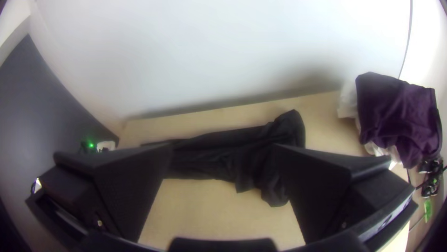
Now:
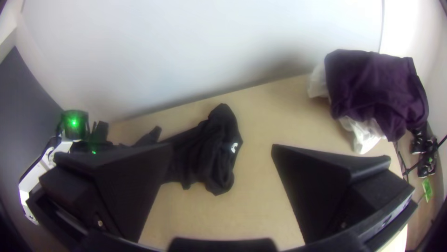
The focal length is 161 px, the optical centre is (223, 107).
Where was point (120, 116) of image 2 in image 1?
[137, 113]
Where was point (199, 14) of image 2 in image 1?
[233, 19]
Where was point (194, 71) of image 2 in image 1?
[222, 76]
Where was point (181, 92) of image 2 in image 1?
[205, 95]
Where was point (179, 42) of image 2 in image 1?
[209, 46]
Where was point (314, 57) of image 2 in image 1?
[342, 75]
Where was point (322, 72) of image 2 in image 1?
[353, 93]
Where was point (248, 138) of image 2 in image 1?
hidden
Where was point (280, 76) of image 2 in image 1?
[307, 89]
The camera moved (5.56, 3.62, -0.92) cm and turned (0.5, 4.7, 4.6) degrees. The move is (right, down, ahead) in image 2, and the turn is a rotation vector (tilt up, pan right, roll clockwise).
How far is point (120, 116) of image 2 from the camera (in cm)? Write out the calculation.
Same point in image 1: (137, 113)
Lens distortion: too large to triangulate
Depth ≈ 95.5 cm
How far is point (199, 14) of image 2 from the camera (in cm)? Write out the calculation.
Same point in image 1: (233, 19)
Lens distortion: too large to triangulate
Depth ≈ 47.3 cm
